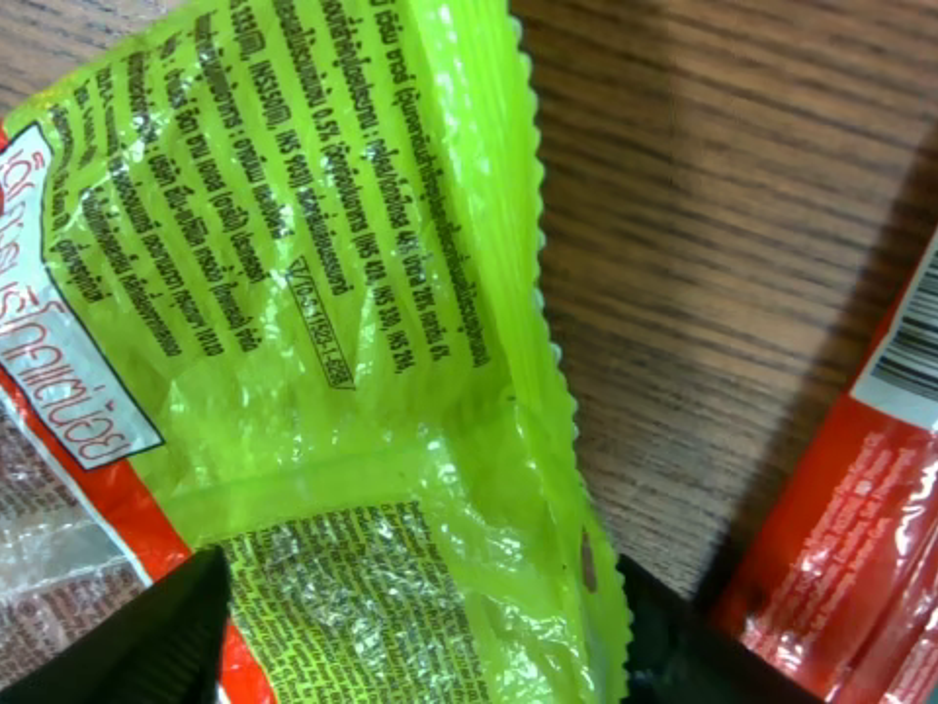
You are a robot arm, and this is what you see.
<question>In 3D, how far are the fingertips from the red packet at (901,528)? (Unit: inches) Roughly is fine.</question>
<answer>3 in</answer>
